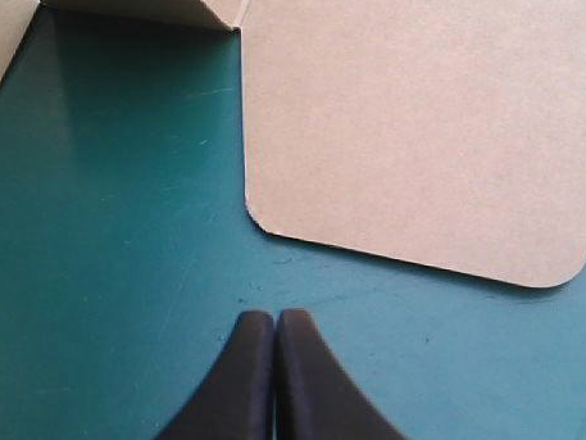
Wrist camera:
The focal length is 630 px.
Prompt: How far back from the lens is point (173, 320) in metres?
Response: 0.230 meters

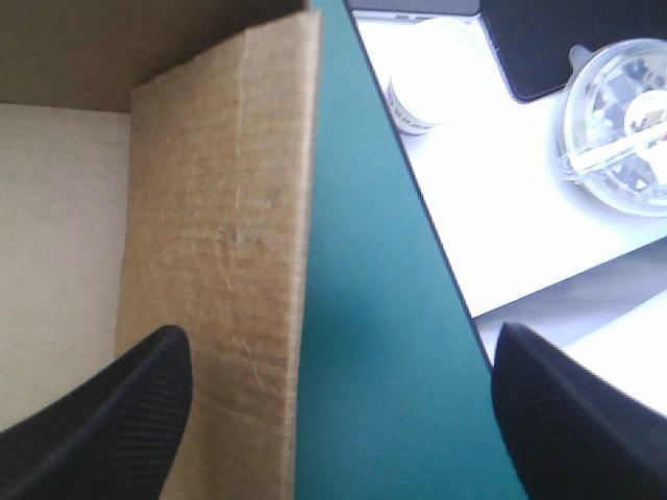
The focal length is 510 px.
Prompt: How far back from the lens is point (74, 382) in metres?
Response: 0.206 meters

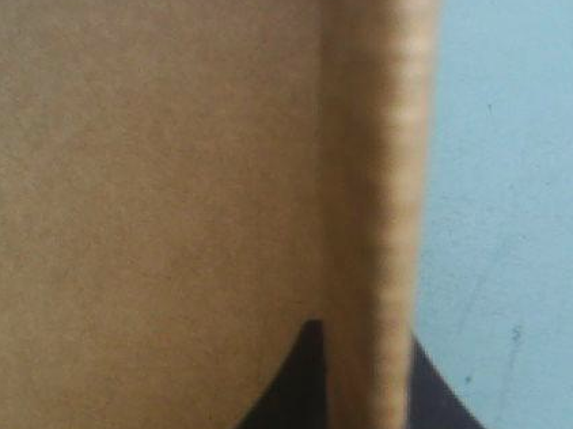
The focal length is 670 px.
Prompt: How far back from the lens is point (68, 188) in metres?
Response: 0.183 meters

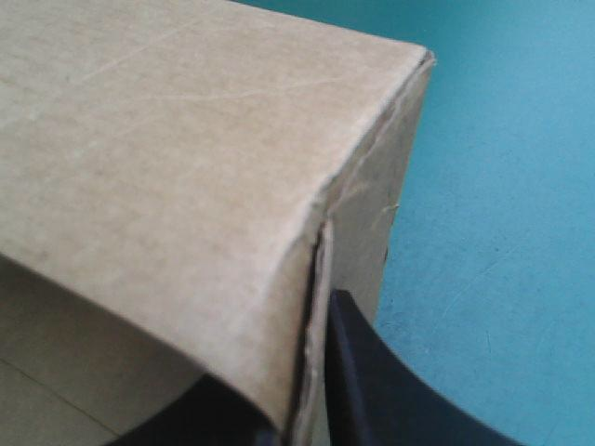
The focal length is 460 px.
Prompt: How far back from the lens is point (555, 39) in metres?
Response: 0.363 meters

